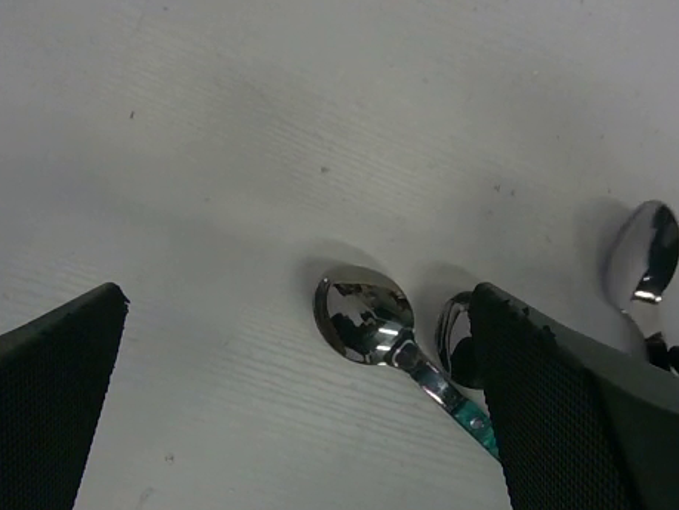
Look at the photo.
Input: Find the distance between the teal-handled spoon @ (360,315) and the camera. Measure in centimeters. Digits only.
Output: 25
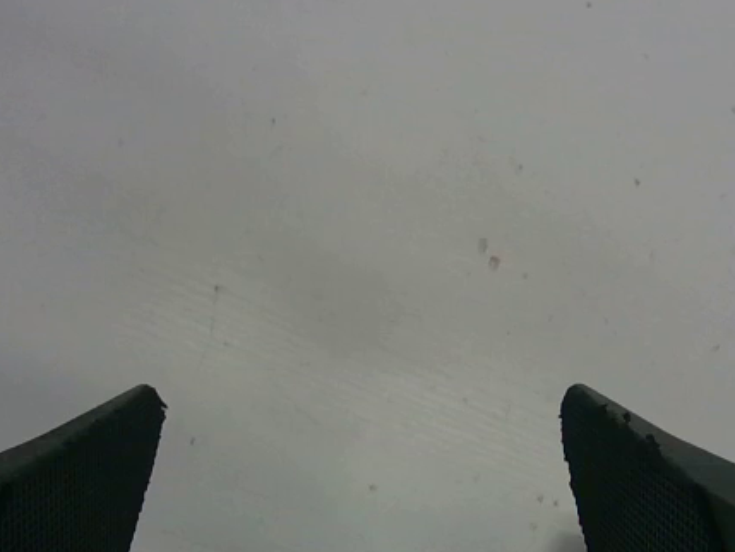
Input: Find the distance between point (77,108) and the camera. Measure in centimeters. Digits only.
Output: 35
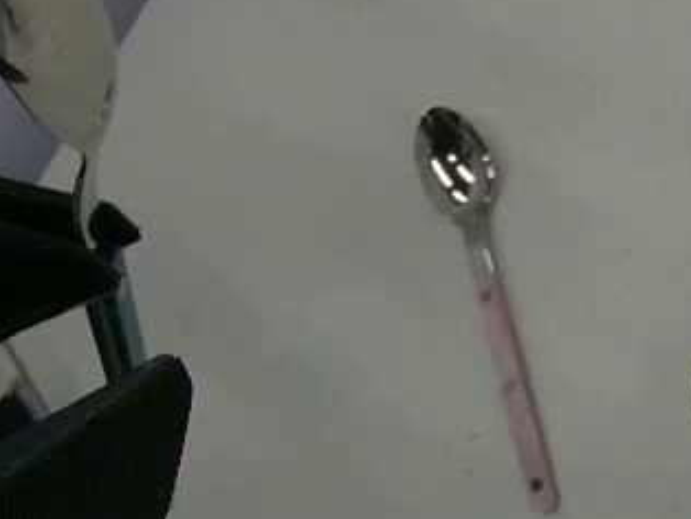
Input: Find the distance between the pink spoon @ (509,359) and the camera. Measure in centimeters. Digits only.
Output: 41
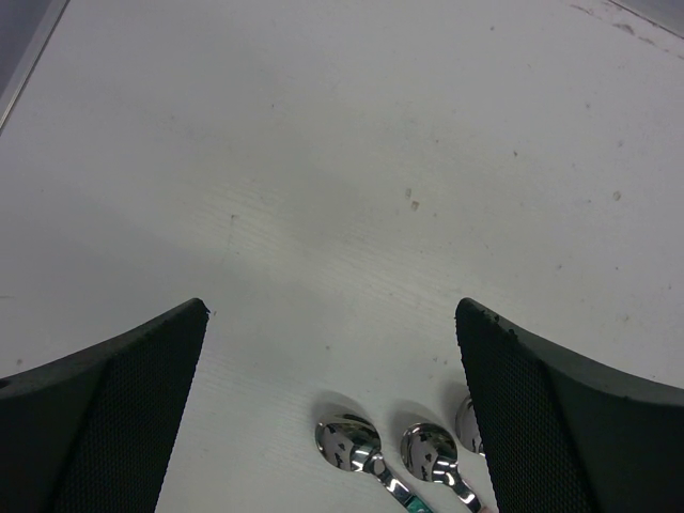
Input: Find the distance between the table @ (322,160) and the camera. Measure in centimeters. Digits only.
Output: 33
